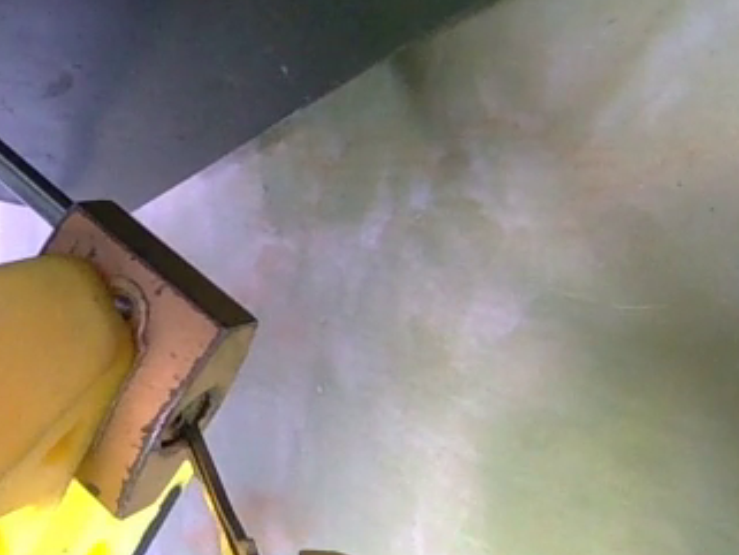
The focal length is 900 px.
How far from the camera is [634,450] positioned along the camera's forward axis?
10.9 centimetres

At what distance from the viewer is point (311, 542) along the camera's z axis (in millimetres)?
183

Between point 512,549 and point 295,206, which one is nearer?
point 512,549

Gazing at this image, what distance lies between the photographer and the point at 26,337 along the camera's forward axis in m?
0.09

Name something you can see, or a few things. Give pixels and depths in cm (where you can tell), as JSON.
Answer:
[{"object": "small brass padlock", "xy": [169, 358], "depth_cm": 9.6}, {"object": "thin dark key", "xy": [219, 512]}]

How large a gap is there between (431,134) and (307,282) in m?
0.05

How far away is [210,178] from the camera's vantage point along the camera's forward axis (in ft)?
0.82

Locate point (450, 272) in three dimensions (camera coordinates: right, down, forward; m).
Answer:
(0.012, -0.001, 0.143)

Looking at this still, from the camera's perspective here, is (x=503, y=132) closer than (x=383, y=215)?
Yes

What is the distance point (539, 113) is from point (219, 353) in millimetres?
57

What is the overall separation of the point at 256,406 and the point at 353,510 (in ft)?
0.17

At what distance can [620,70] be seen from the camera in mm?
112

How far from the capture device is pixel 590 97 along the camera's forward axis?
4.61 inches

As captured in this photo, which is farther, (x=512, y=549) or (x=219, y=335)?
(x=512, y=549)

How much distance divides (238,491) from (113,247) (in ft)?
0.43

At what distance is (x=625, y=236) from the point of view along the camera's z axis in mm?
111

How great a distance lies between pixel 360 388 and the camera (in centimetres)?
16.7

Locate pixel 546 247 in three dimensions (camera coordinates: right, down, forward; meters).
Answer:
(0.023, -0.004, 0.123)
